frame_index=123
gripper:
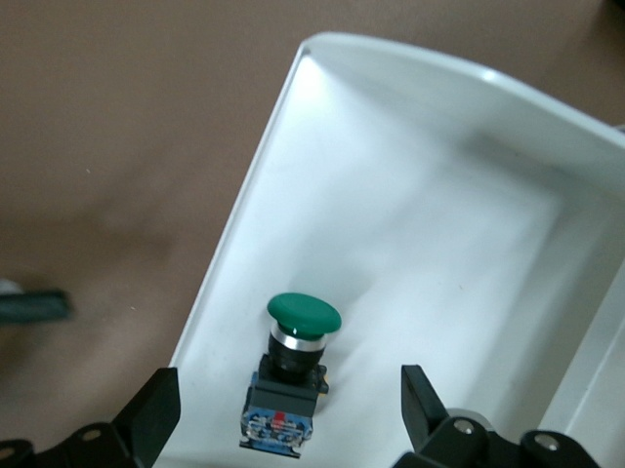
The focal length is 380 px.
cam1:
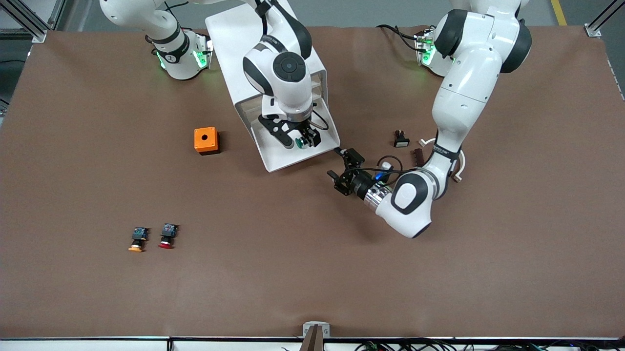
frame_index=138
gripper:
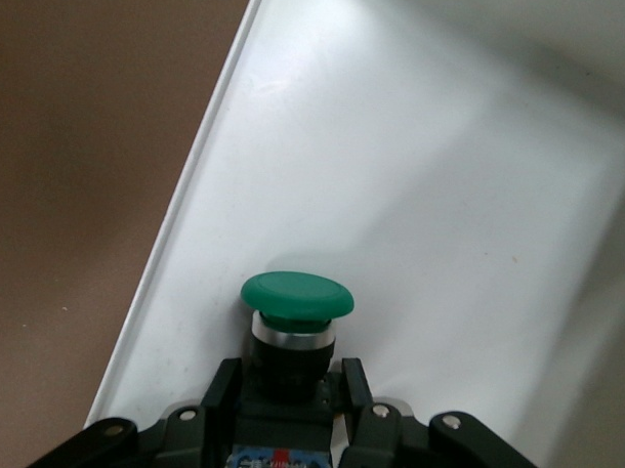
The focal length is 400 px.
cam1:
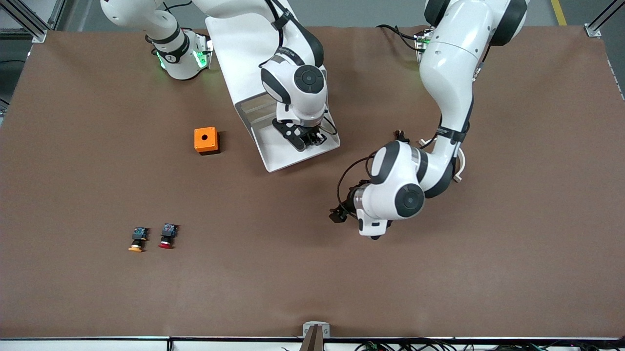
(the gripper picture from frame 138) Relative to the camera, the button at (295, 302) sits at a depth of 13.9 cm.
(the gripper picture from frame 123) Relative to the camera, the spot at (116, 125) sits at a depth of 27.0 cm.
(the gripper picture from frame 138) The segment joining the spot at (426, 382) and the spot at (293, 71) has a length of 15.3 cm.
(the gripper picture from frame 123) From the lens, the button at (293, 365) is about 19.9 cm away.
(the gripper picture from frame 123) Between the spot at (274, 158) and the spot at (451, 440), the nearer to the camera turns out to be the spot at (451, 440).
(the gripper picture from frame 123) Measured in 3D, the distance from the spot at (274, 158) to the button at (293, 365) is 11.4 cm.
